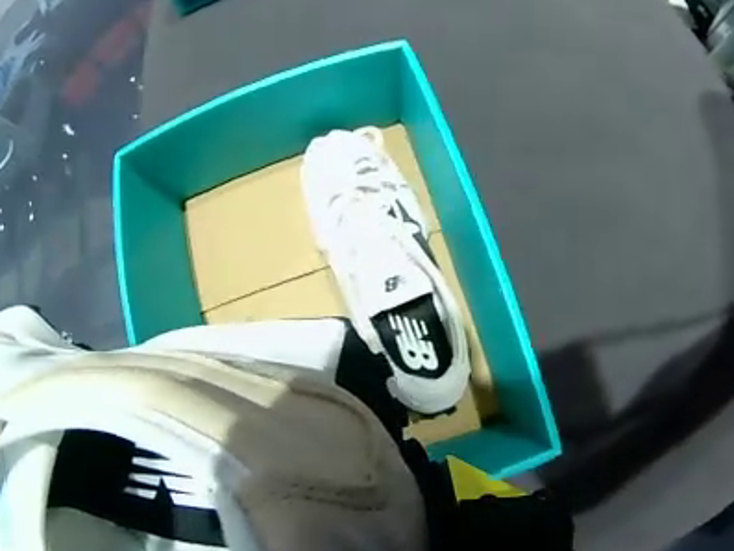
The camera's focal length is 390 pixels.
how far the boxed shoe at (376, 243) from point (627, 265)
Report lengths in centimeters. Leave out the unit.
30.1
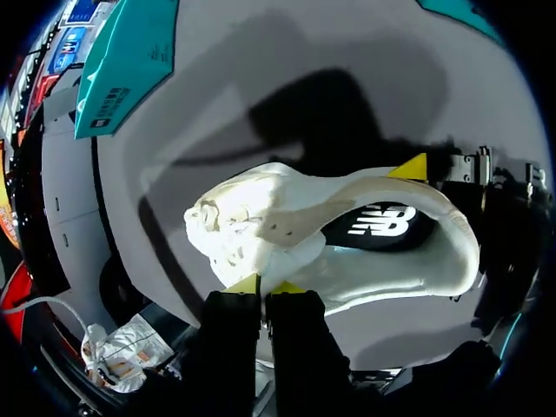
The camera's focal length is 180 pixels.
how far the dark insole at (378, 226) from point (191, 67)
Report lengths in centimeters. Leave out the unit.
32.9
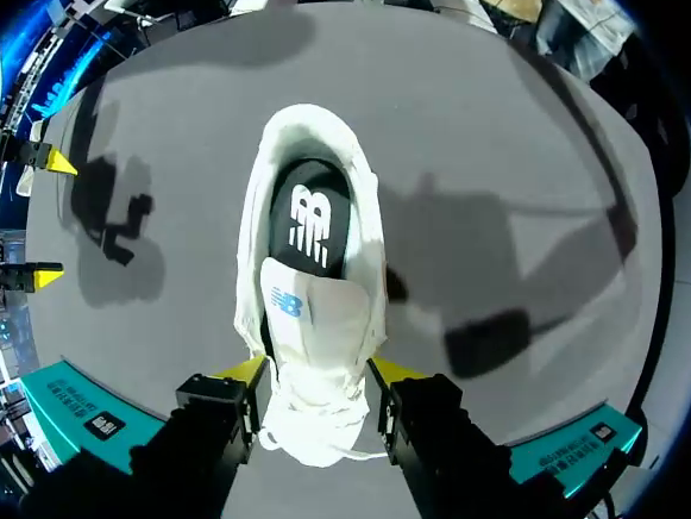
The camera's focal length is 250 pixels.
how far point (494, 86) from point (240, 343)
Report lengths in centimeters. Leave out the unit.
41.9
